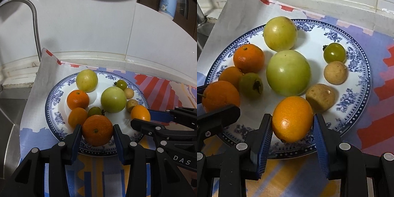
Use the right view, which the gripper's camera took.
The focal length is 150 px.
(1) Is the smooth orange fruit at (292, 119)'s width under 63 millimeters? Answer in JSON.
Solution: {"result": true}
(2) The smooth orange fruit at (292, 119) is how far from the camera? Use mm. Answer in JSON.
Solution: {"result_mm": 105}
